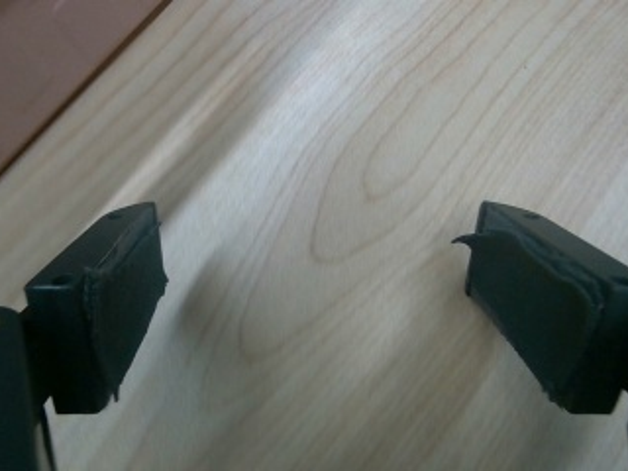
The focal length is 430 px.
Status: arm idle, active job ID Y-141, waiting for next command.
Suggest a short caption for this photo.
Open gripper above a tabletop
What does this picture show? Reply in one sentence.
Two dark gripper fingers are held apart over a light surface with a curving grain pattern, with part of a brownish object in the top left corner.
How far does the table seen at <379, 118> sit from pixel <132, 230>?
7.5 cm
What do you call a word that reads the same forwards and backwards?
A palindrome
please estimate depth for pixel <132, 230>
8.1 cm
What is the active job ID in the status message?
Y-141
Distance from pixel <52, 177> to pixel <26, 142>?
1.3 cm
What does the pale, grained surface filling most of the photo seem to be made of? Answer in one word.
Wood
